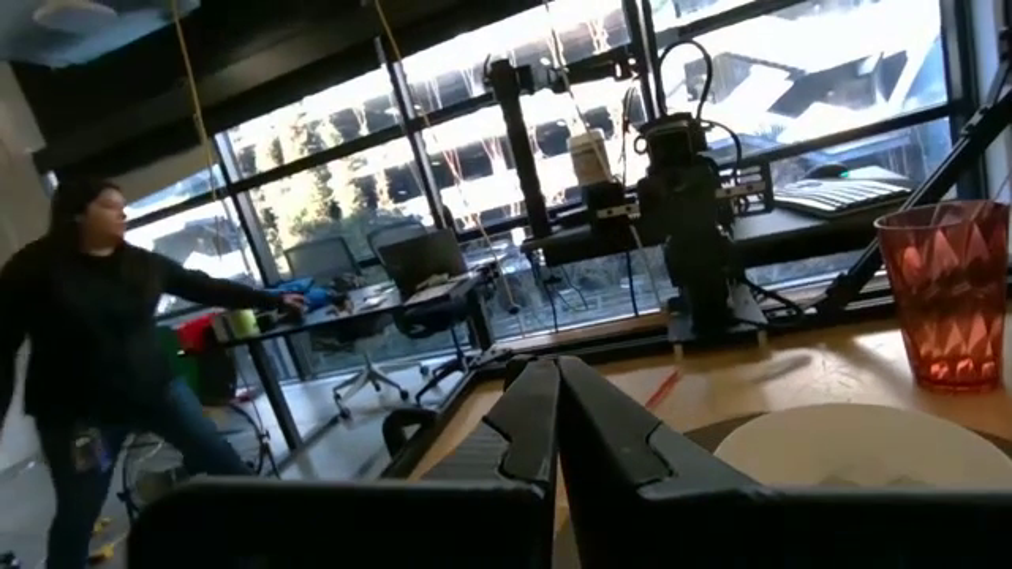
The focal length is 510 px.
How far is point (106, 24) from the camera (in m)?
3.465
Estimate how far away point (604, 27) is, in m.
2.959
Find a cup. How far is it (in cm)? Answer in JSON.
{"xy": [943, 242], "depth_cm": 43.4}
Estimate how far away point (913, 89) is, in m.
2.686
